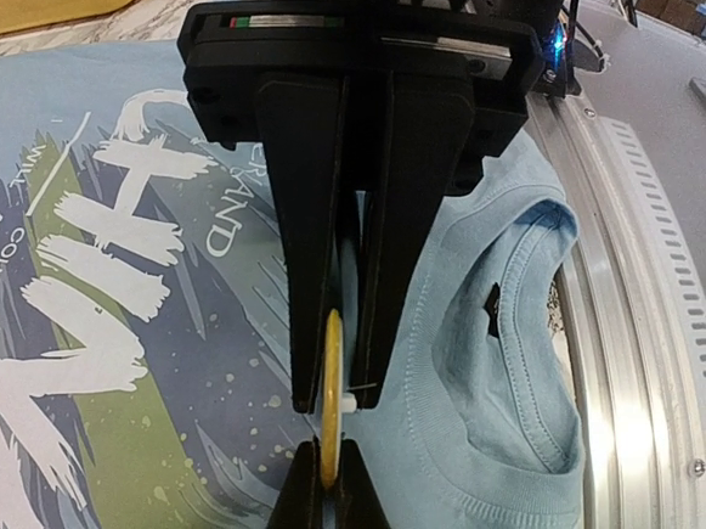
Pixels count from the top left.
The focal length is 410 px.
Approaching the yellow brooch at (329, 444) to sweep it over to the metal rail at (621, 310): come at it from the left or right, in camera terms?
Answer: Left
Suppose I rotate this shot 90° counterclockwise to make it portrait. Will the yellow brooch at (329, 444) sit lower or higher in the frame than the metal rail at (621, 310)?
Answer: Lower
Flicking between left and right images of a stereo camera here, which would appear to jump less: the collar at (414, 456) or the yellow brooch at (329, 444)?
Answer: The collar
